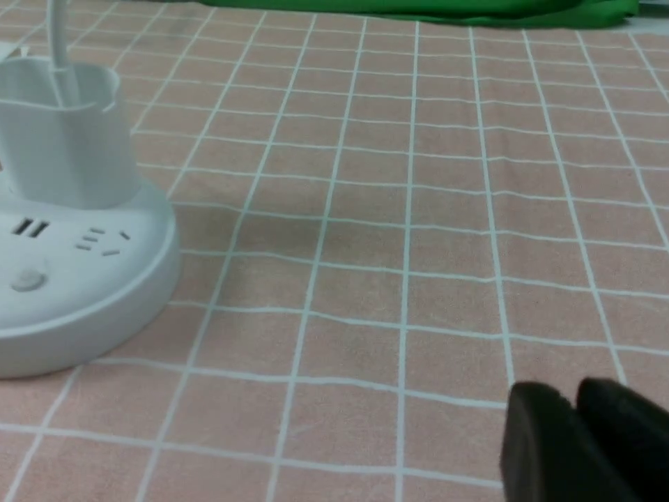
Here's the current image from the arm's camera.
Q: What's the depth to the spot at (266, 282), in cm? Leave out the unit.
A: 33.5
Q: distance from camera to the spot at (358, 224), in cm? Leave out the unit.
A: 37.6
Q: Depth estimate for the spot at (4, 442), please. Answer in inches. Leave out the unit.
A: 10.1
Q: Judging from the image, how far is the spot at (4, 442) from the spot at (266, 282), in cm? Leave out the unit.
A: 14.0
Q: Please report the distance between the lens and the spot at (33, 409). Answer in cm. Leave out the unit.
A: 27.0
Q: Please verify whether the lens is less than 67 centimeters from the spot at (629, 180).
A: Yes
